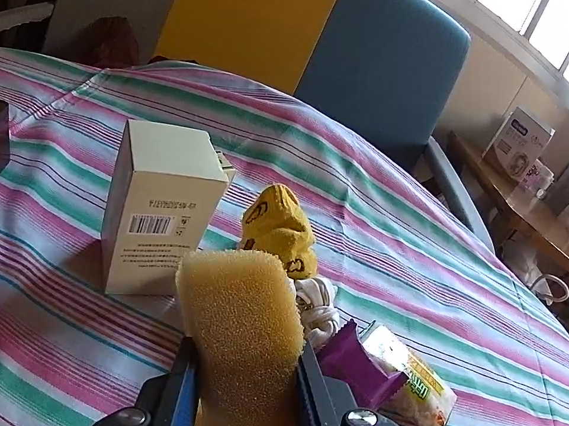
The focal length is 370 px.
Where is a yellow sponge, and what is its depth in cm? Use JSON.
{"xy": [241, 336], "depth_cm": 10.7}
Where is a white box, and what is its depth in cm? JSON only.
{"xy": [165, 206], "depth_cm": 18.1}
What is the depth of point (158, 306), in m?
0.229
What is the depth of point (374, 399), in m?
0.202
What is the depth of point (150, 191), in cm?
17.0
